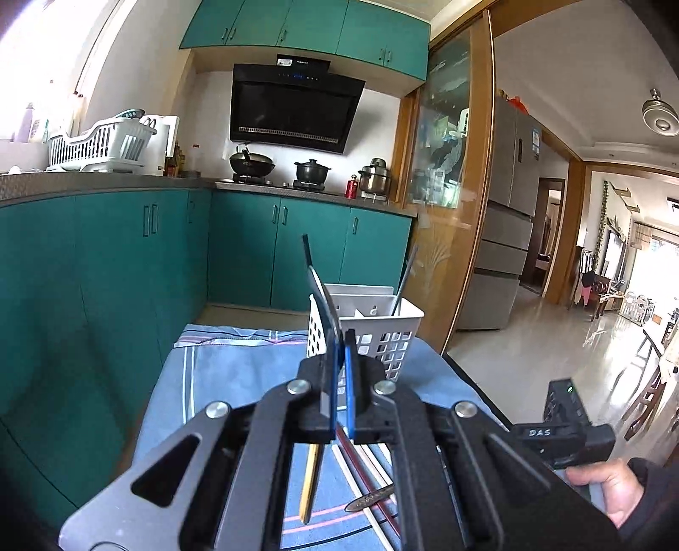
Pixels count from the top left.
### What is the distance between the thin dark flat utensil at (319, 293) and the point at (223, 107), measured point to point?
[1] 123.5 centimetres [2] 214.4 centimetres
[2] 214.4 centimetres

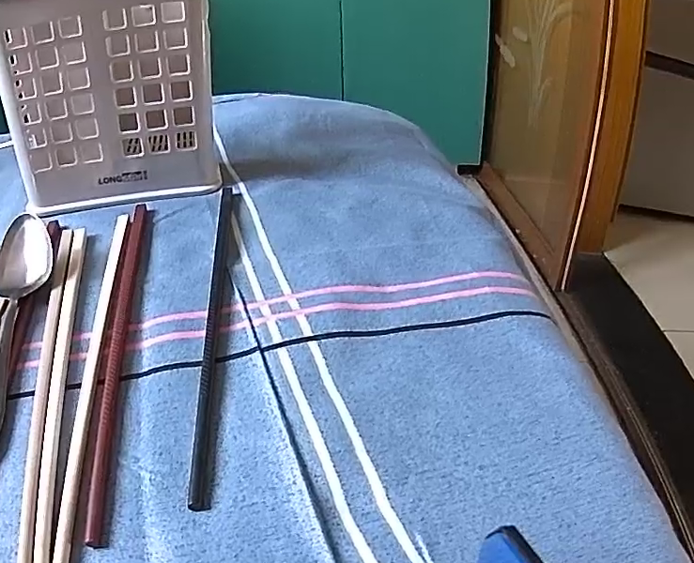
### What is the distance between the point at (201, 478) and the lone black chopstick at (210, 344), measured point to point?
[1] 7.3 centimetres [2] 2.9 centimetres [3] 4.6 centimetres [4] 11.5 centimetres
[1] 7.3 centimetres

